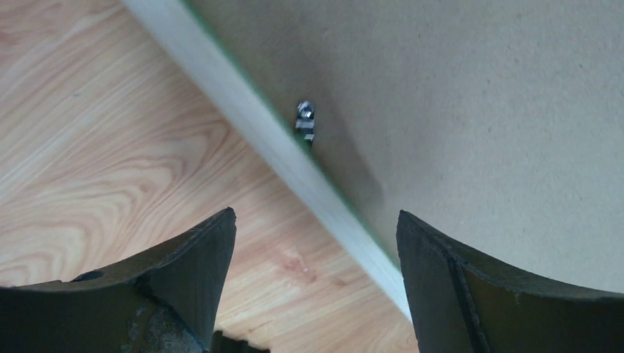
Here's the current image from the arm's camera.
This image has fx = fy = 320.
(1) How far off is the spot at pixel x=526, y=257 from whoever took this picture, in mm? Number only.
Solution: 196
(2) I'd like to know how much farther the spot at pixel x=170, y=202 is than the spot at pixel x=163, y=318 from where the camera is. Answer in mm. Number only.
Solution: 87
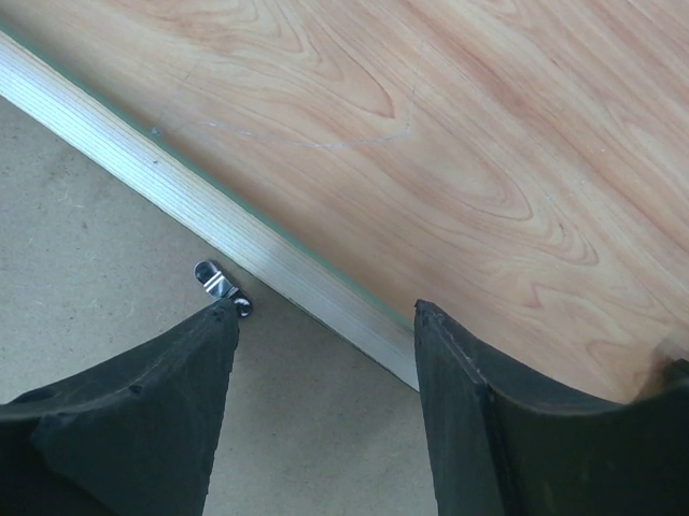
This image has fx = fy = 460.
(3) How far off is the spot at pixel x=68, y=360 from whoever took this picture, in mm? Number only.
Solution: 154
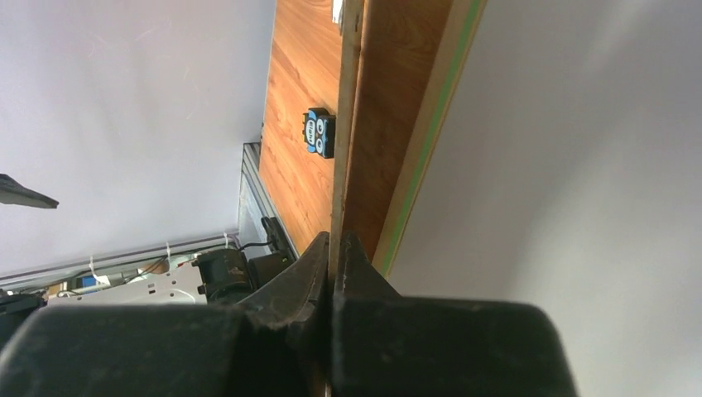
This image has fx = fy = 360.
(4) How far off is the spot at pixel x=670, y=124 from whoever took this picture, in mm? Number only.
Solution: 156
